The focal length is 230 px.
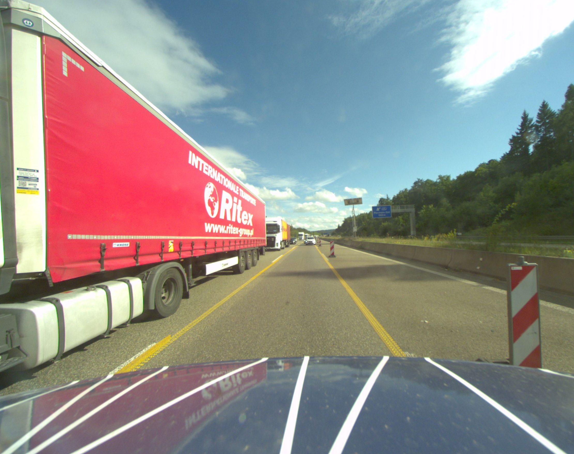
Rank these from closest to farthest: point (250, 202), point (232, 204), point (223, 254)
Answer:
point (223, 254) < point (232, 204) < point (250, 202)

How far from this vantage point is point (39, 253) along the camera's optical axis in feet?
8.96

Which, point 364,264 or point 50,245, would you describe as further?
point 364,264

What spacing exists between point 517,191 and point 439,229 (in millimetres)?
13965

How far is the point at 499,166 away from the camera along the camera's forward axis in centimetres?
7490

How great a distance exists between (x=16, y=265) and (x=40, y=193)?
2.51 feet

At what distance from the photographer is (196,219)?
6.16 m

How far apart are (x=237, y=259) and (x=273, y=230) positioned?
18936 millimetres

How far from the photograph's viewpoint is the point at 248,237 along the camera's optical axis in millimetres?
11330

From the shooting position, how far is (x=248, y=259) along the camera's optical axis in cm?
1143

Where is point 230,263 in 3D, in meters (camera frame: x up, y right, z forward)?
(-1.37, -2.05, 8.84)

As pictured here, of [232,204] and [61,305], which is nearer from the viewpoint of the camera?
[61,305]

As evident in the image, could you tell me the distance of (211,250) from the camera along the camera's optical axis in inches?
276

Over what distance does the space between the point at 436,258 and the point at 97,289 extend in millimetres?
12349

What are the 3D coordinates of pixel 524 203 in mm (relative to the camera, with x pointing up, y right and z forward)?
(3246, 32686, 29757)

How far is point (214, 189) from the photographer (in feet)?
24.7

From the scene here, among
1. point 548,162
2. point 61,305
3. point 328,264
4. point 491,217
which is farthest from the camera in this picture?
point 548,162

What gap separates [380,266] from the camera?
37.1 feet

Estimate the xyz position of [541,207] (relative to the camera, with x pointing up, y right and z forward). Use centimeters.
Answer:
(258, 3322, 2801)

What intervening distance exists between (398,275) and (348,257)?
763 cm

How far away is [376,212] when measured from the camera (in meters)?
57.7

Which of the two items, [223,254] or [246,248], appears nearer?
[223,254]

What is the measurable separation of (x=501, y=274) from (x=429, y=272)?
260cm
